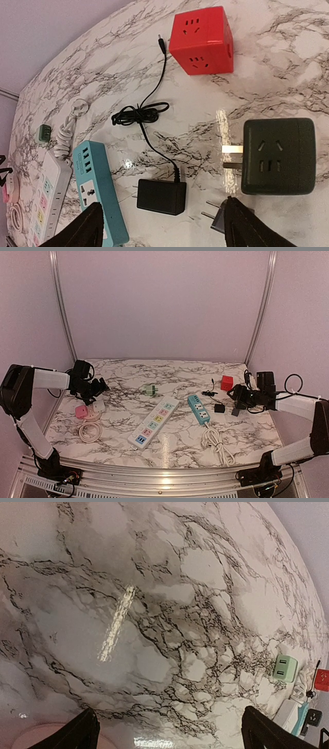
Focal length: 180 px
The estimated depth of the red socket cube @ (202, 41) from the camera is 15.7 centimeters.
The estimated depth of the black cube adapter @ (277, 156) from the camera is 10.3 centimeters.
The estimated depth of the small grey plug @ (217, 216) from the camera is 13.9 centimeters.
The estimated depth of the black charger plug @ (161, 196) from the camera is 17.2 centimeters.
